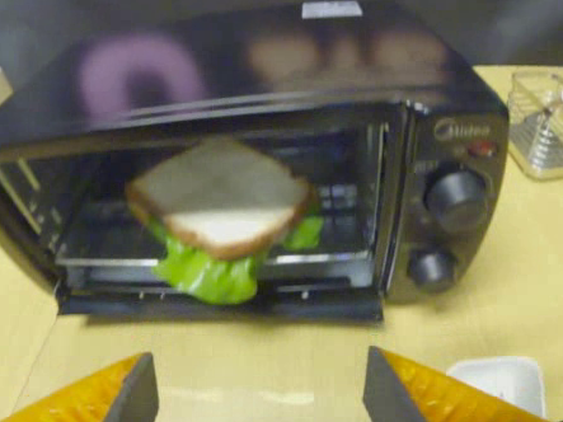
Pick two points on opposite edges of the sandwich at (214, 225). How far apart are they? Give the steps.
True size ~ 10.9 cm
Opposite edges: (165, 250), (305, 181)
Size in pixels = sqrt((305 - 165)**2 + (250 - 181)**2) = 156 px
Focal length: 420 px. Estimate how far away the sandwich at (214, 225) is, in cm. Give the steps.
Distance from the camera = focal length * true size / size in pixels = 420 * 10.9 / 156 = 29.3 cm
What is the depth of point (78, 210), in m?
0.34
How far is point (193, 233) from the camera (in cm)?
25.9
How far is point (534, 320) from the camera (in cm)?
28.1
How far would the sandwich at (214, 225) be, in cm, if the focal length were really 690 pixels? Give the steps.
Distance from the camera = focal length * true size / size in pixels = 690 * 10.9 / 156 = 48.2 cm
